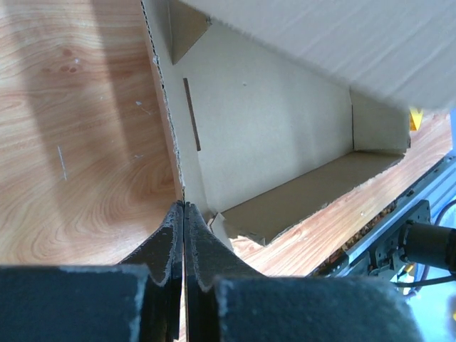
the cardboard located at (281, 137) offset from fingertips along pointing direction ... 14.8 cm
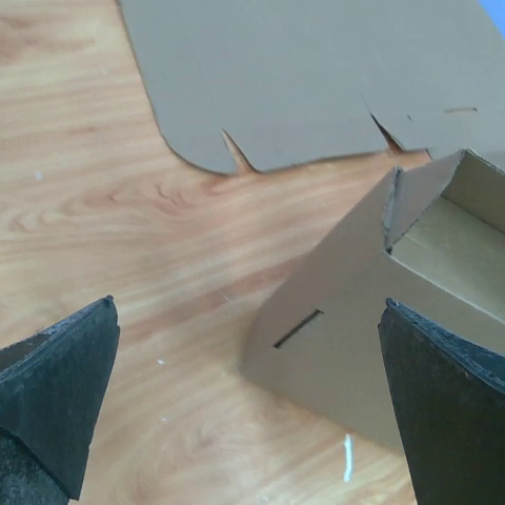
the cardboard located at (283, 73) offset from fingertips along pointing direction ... 38.3 cm
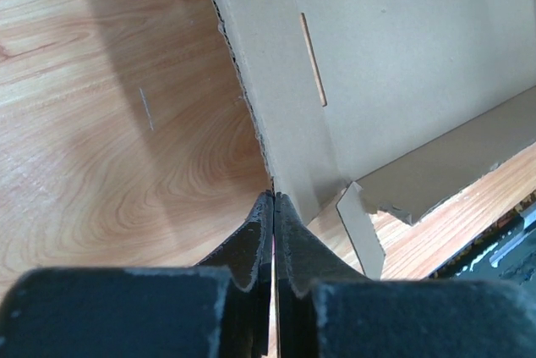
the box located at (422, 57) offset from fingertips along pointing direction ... 15.0 cm
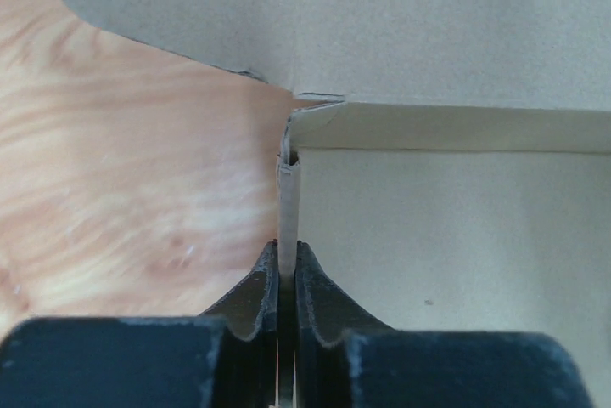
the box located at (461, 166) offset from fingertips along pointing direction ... 3.6 cm
